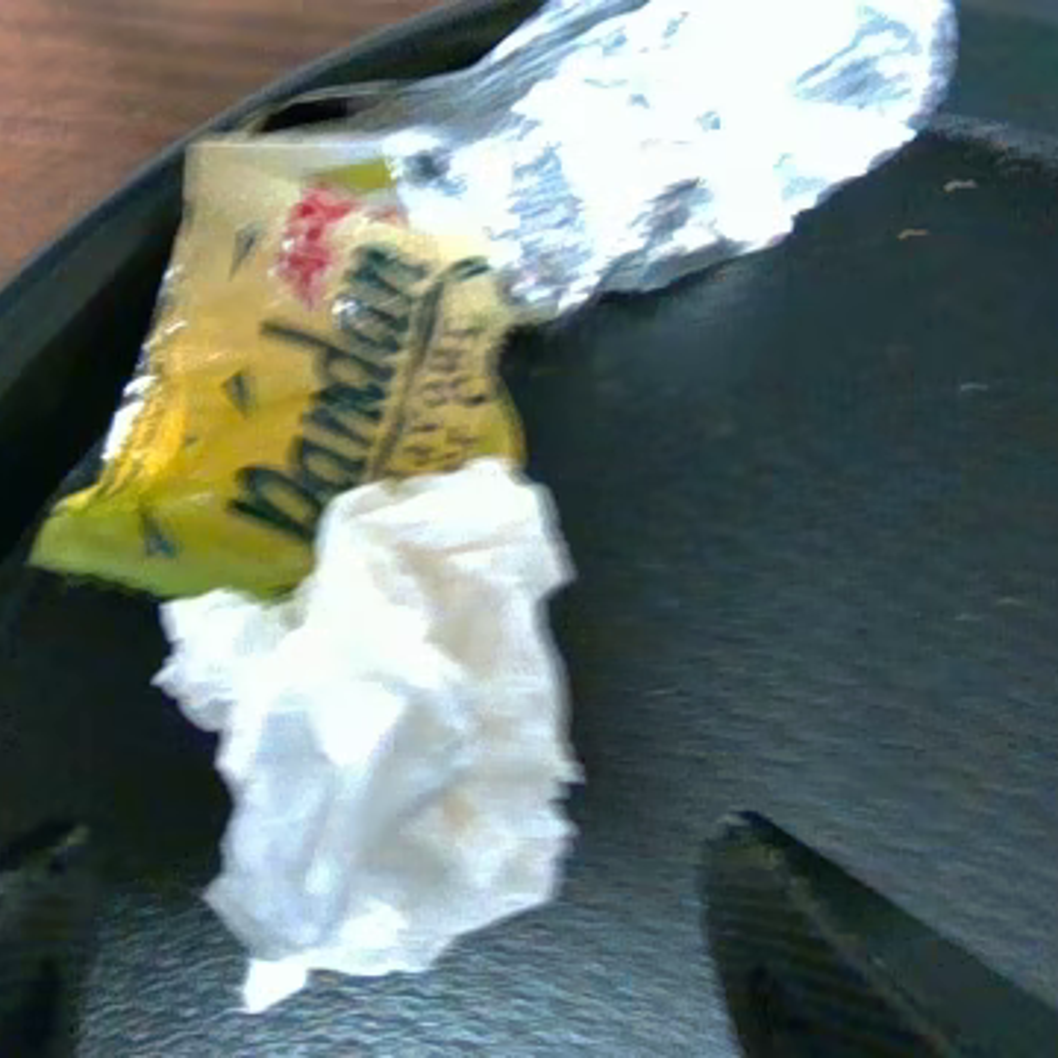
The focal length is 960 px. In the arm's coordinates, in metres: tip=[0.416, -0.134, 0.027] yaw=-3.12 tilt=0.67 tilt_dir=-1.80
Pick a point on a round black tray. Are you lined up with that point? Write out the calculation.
Round black tray: pixel (936, 456)
Where the gripper would land if it went straight down: (346, 829)
Error right in the picture ≈ 0.094 m
Error up in the picture ≈ 0.057 m
Picture right, in the arm's axes = (cos(yaw), sin(yaw)) = (cos(-3.12), sin(-3.12)) = (-1.000, -0.022)
Picture up, in the arm's axes = (-sin(yaw), cos(yaw)) = (0.022, -1.000)
Move = error right · picture right + error up · picture up = 0.094 · (-1.000, -0.022) + 0.057 · (0.022, -1.000) = (-0.093, -0.059) m
Goal = tip + move = (0.416, -0.134) + (-0.093, -0.059) = (0.323, -0.193) m
Length of the move = √((-0.093)² + (-0.059)²) = 0.110 m
Lined up (within 0.02 m)? 0.110 ≥ 0.02, so no
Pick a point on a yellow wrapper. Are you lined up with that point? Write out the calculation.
Yellow wrapper: pixel (315, 386)
Where the gripper would land if it went straight down: (346, 829)
Error right in the picture ≈ -0.009 m
Error up in the picture ≈ 0.052 m
Picture right, in the arm's axes = (cos(yaw), sin(yaw)) = (cos(-3.12), sin(-3.12)) = (-1.000, -0.022)
Picture up, in the arm's axes = (-sin(yaw), cos(yaw)) = (0.022, -1.000)
Move = error right · picture right + error up · picture up = -0.009 · (-1.000, -0.022) + 0.052 · (0.022, -1.000) = (0.010, -0.052) m
Goal = tip + move = (0.416, -0.134) + (0.010, -0.052) = (0.426, -0.186) m
Length of the move = √(0.010² + (-0.052)²) = 0.053 m
Lined up (within 0.02 m)? 0.053 ≥ 0.02, so no
